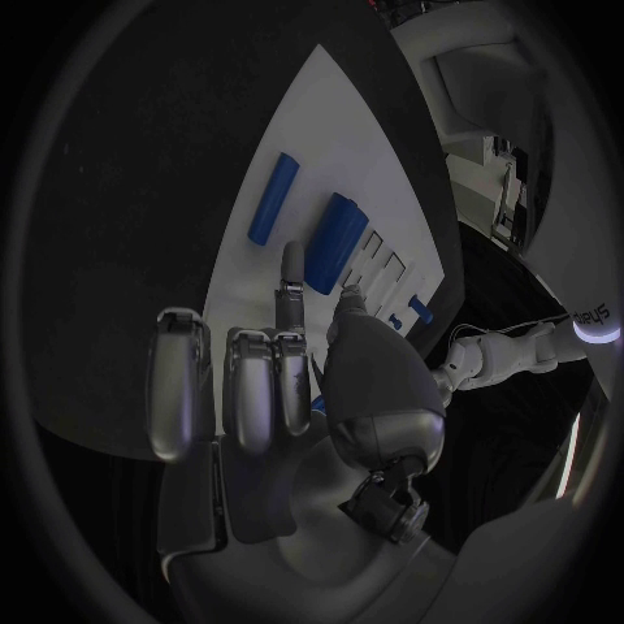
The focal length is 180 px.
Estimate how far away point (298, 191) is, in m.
0.121
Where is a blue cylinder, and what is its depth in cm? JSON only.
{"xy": [343, 224], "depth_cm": 11.8}
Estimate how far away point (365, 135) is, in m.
0.115
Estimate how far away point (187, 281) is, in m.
0.118
